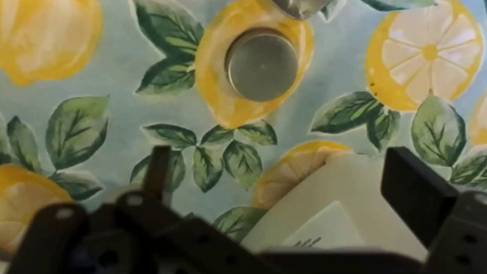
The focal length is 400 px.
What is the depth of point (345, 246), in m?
0.20
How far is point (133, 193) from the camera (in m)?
0.12
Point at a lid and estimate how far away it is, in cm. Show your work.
Pixel: (263, 65)
Edge pixels: (224, 65), (297, 65)
Apparent size = 297 − 224 = 73 px
Physical size ≈ 4.2 cm
Depth = focal length × physical size / apparent size = 400 × 4.2 / 73 = 23.0 cm
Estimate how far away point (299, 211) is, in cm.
24.4
